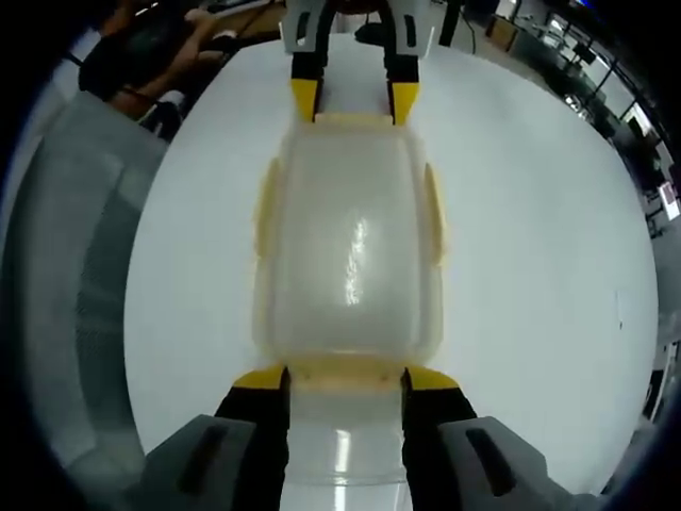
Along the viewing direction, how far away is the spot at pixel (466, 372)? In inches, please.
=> 4.6
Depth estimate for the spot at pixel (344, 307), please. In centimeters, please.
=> 12.4
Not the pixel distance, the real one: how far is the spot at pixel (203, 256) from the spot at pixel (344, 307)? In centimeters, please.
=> 10.5
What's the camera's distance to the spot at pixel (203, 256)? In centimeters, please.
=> 13.8
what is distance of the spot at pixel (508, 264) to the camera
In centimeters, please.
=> 13.5
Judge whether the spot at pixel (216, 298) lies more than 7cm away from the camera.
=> Yes.
